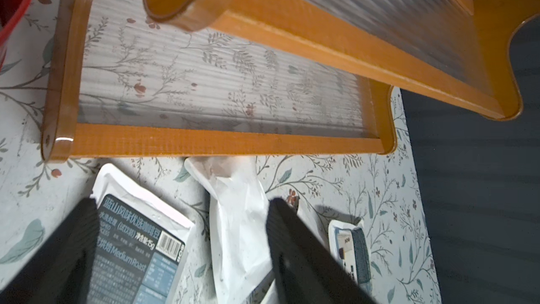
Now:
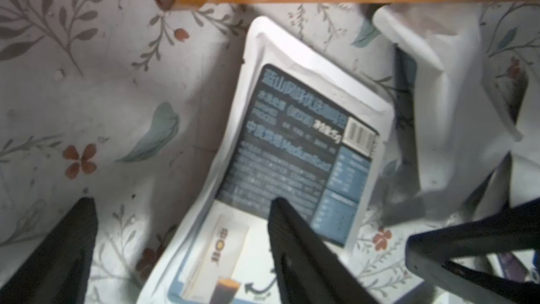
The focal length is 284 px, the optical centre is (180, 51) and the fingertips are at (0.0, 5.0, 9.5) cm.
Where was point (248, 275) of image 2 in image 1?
out of view
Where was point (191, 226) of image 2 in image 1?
out of view
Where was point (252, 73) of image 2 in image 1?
[98, 200]
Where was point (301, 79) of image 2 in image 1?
[130, 204]
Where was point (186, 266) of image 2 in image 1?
out of view
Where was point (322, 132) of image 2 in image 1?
[141, 241]
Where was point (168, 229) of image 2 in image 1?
out of view
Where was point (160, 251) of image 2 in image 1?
out of view
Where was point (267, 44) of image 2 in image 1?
[110, 180]
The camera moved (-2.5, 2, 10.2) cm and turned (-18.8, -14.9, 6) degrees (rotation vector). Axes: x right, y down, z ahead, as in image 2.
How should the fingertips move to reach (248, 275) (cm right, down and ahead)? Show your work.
Same point in image 1: out of view, so can't triangulate
Depth by eye ~ 11.9 cm
Right of the camera ~ 2.9 cm
Down from the camera ~ 8.8 cm
From the fingertips = (right, down, depth) - fingertips = (2.9, 8.8, 11.9) - (0.0, 5.0, 9.5) = (2.9, 3.8, 2.4) cm
Is that point where the fingertips would close? no
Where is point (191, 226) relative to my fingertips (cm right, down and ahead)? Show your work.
Same point in image 1: out of view, so can't triangulate
Depth by eye ~ 10.8 cm
Right of the camera ~ 0.4 cm
Down from the camera ~ 6.3 cm
From the fingertips = (right, down, depth) - fingertips = (0.4, 6.3, 10.8) - (0.0, 5.0, 9.5) = (0.4, 1.3, 1.3) cm
Is that point where the fingertips would close? maybe
